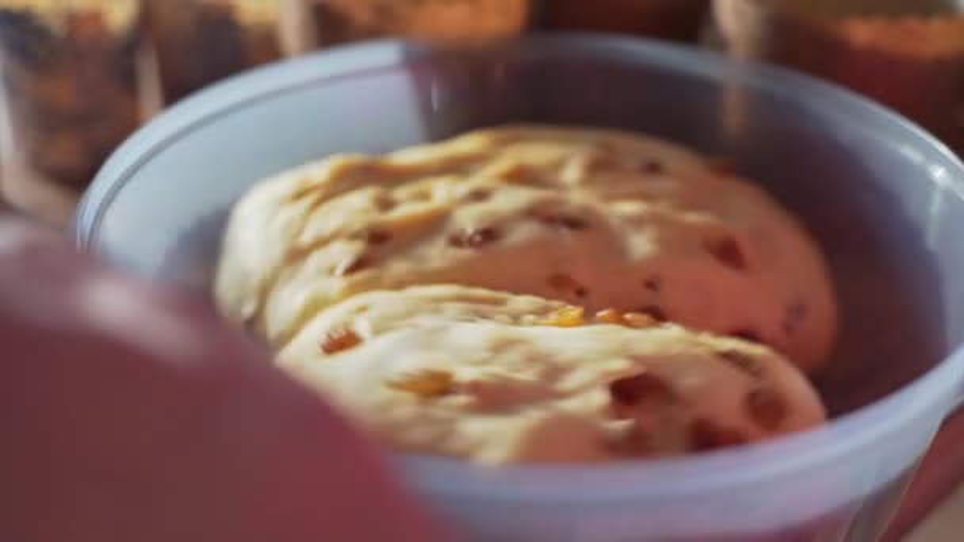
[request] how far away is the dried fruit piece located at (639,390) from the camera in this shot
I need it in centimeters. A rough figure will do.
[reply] The dried fruit piece located at (639,390) sits about 43 cm away.
